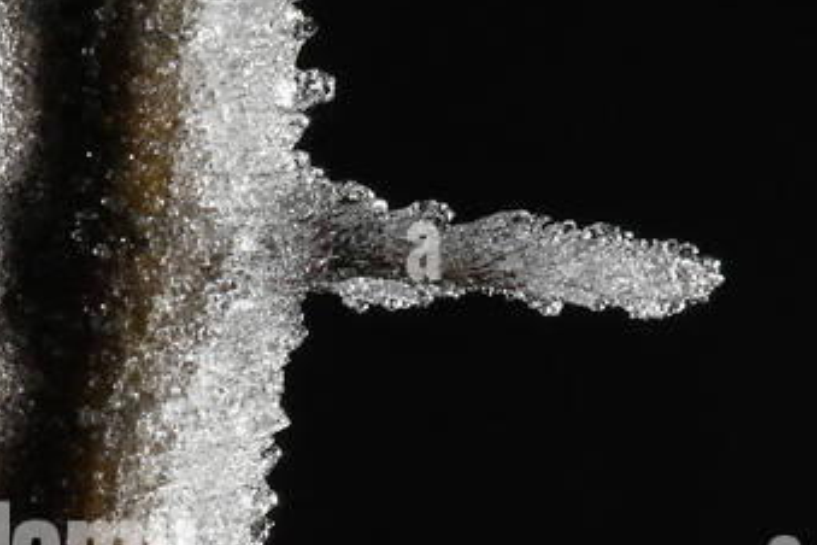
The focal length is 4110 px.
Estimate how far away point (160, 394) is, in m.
0.122
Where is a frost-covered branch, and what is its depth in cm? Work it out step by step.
Location: (497, 259)
Edge pixels: (319, 239), (721, 278)
Span in pixels = √((721 - 319)² + (278 - 239)²) = 404 px
Actual span ≈ 1.2 cm
Depth = focal length × actual span / span in pixels = 4110 × 1.2 / 404 = 12.2 cm
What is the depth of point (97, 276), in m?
0.121
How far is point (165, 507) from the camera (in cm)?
12.3
